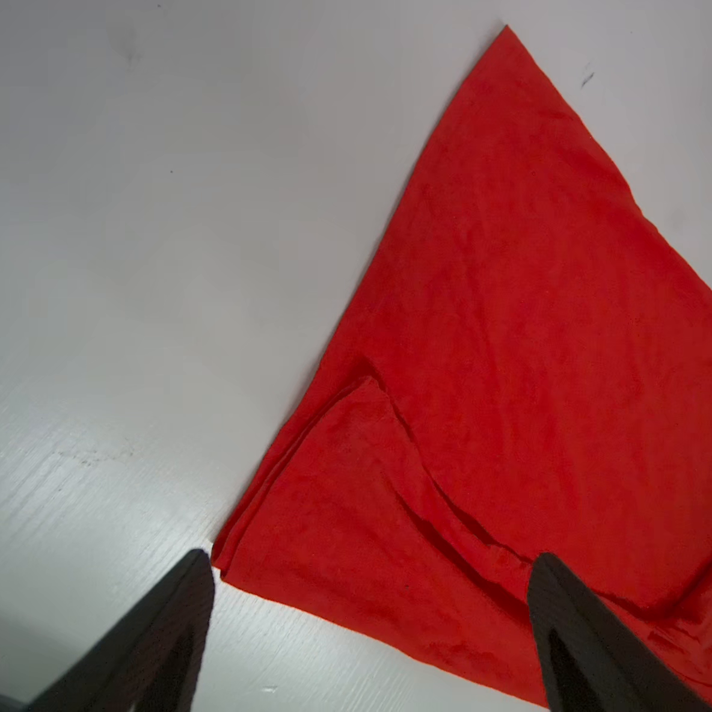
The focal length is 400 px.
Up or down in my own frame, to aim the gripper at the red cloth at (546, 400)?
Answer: Down.
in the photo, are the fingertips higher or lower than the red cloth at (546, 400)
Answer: Lower.
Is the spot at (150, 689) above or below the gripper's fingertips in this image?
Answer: Below.
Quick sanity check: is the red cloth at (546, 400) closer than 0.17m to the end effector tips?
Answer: No.
